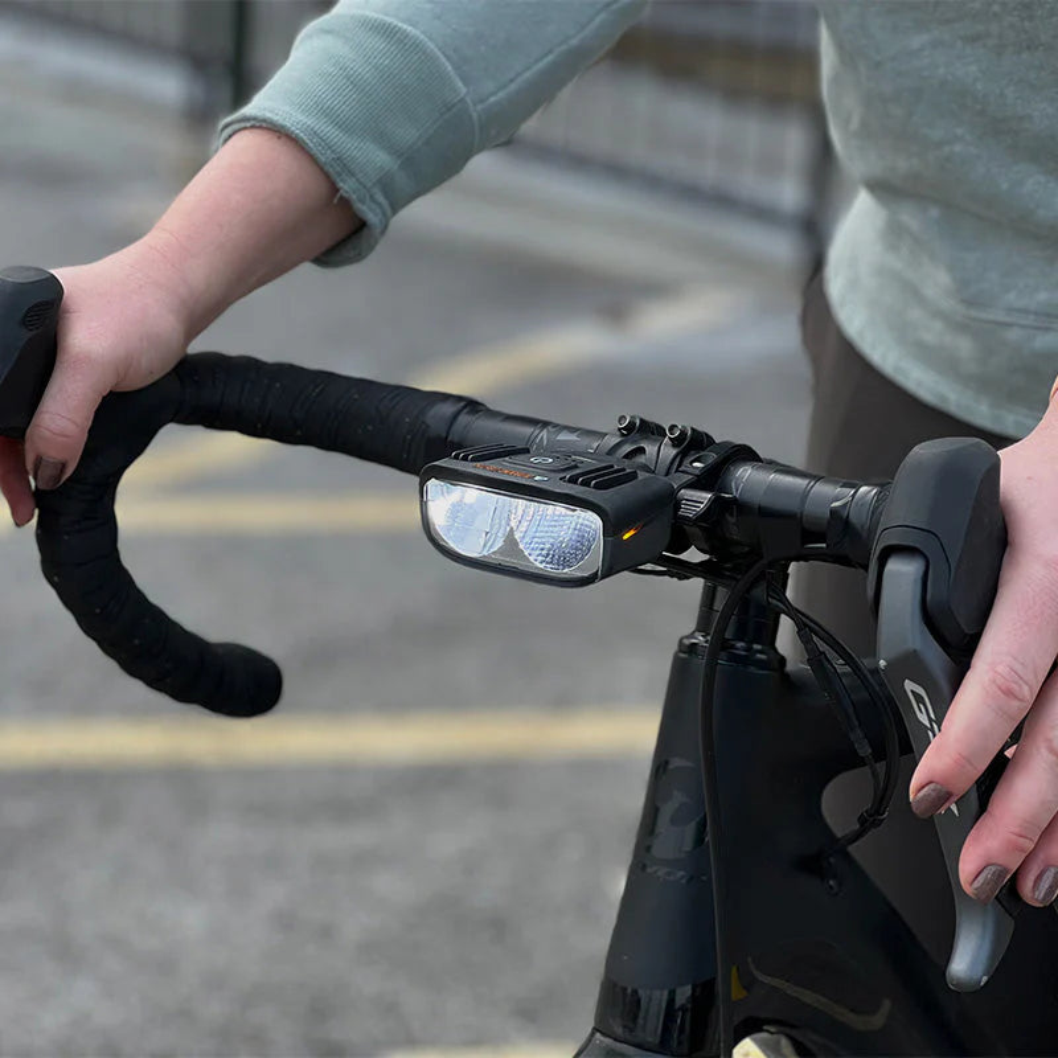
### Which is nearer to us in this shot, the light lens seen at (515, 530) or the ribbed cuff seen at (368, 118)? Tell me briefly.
The light lens is closer to the camera.

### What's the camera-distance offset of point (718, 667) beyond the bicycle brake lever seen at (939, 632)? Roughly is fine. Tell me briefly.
Around 13 cm deeper.

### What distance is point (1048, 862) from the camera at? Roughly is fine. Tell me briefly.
Somewhere near 84 cm.

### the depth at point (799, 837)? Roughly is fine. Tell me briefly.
Point (799, 837) sits about 97 cm away.

